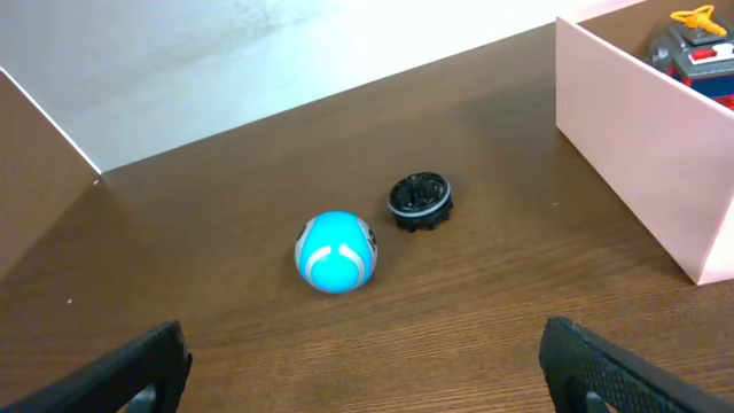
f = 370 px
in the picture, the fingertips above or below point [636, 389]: above
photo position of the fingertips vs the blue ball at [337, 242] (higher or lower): lower
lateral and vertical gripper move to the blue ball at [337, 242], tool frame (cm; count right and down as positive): (-2.0, 6.0)
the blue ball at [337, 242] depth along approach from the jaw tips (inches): 5.7
